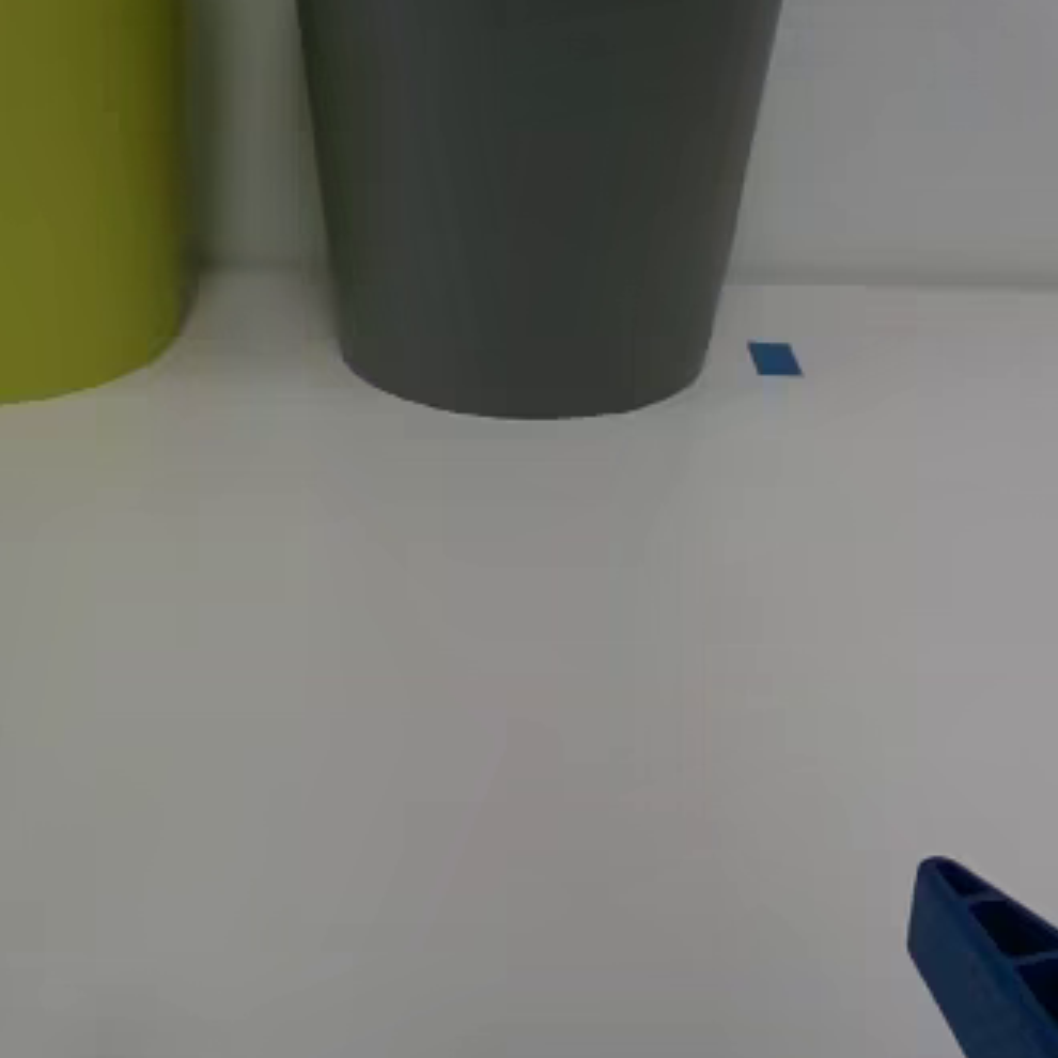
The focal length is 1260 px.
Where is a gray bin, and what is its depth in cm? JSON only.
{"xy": [537, 33], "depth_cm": 40.1}
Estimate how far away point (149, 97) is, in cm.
47.3
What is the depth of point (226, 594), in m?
0.370
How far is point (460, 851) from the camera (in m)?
0.280
